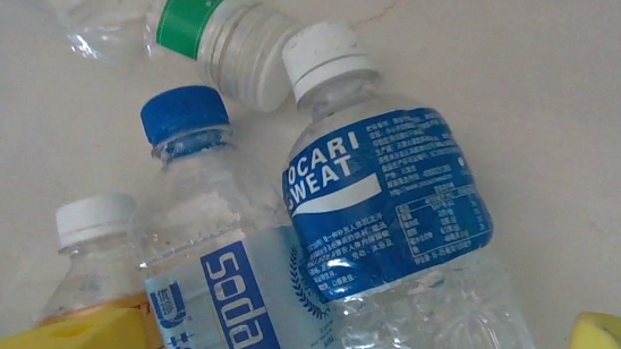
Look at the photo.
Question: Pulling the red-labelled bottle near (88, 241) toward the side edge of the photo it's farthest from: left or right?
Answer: Right.

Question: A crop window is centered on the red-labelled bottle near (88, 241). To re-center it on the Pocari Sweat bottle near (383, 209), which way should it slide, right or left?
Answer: Right.

